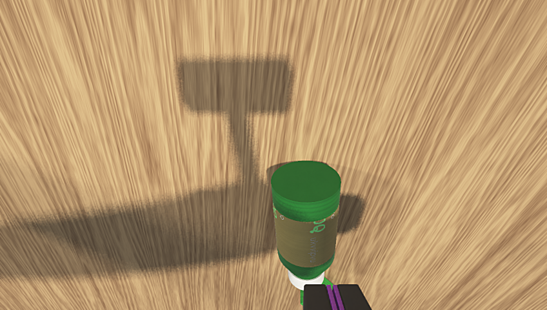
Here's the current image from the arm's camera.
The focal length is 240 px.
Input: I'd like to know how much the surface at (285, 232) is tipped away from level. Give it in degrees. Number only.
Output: 37
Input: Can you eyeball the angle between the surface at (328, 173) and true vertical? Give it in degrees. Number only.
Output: 0
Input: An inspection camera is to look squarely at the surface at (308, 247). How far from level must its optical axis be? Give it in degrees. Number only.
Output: 87
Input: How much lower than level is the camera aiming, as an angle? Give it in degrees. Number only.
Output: 58
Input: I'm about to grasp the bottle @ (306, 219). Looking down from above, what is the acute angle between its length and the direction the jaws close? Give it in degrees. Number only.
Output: 86
